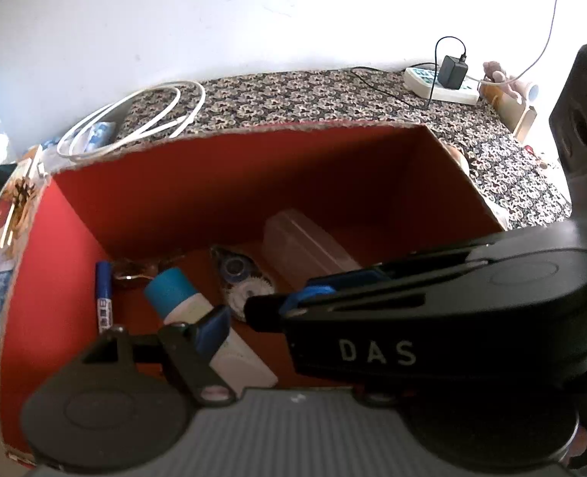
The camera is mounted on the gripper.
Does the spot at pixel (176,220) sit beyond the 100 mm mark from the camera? yes
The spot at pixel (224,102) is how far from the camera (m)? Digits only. 0.42
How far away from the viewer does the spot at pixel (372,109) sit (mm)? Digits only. 421
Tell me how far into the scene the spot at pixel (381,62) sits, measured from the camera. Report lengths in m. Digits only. 0.52
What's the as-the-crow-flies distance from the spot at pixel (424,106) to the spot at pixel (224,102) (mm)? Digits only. 357
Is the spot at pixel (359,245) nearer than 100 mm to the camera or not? no
